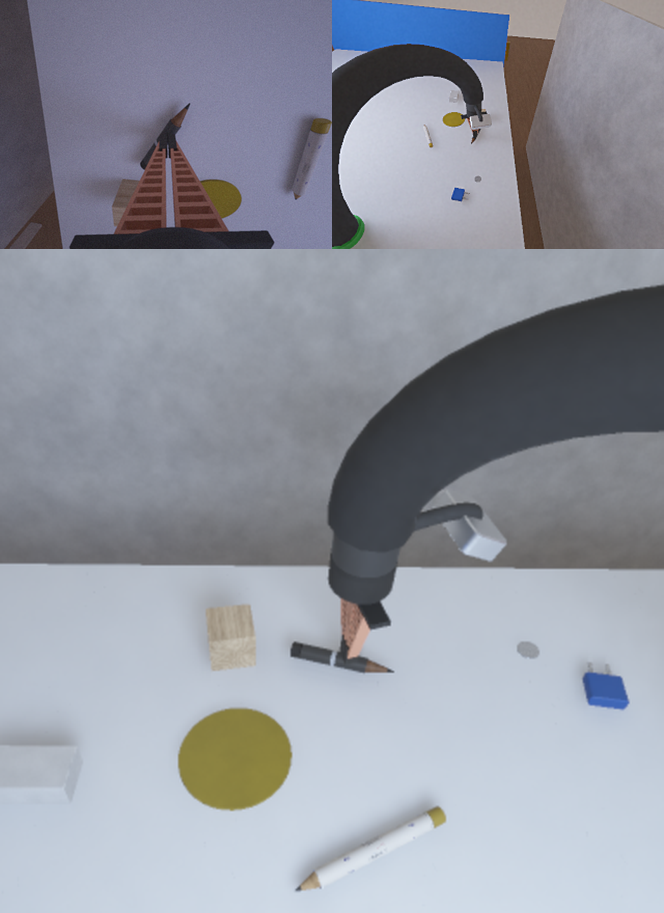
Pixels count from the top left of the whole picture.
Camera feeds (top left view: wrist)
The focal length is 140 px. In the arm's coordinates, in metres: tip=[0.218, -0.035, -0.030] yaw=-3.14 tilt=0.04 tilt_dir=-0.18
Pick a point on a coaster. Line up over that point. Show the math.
Coaster: pixel (223, 196)
Going straight down, the gripper lands at: (167, 139)
Offset right in the picture ≈ 0.089 m
Offset up in the picture ≈ -0.118 m
Picture right, in the arm's axes = (cos(yaw), sin(yaw)) = (cos(-3.14), sin(-3.14)) = (-1.000, -0.002)
Picture up, in the arm's axes = (-sin(yaw), cos(yaw)) = (0.002, -1.000)
Move = offset right * picture right + offset up * picture up = 0.089 * (-1.000, -0.002) + (-0.118) * (0.002, -1.000) = (-0.089, 0.118) m
New position = tip + move = (0.218, -0.035) + (-0.089, 0.118) = (0.129, 0.083) m
Length of the move = sqrt((-0.089)^2 + 0.118^2) = 0.148 m
Lined up before moving (within 0.02 m)? 0.148 >= 0.02, so no
